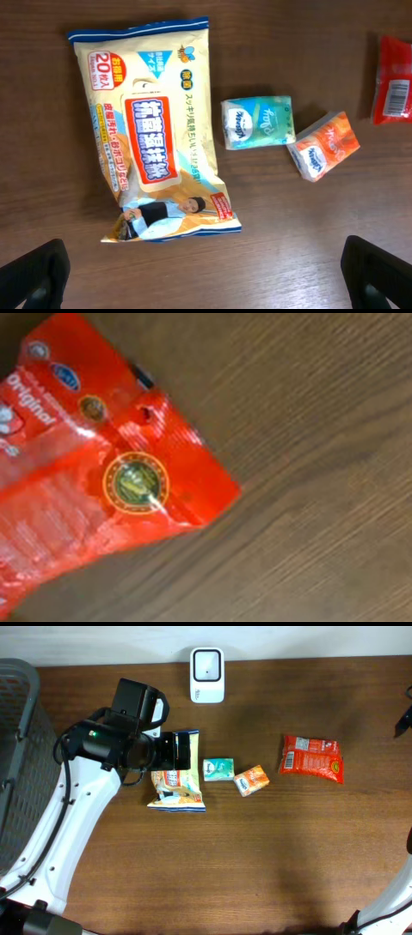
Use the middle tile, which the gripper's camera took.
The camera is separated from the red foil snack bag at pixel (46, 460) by 27.5 centimetres.
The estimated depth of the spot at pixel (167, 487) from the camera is 28.0 centimetres.
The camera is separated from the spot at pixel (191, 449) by 28.5 centimetres.
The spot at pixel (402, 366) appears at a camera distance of 24.6 centimetres.
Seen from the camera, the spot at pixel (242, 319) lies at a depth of 26.0 centimetres.
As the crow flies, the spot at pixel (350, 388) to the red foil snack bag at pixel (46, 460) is 13.4 centimetres.
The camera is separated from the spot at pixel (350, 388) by 25.7 centimetres.
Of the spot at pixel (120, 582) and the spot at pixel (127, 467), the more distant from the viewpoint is the spot at pixel (120, 582).
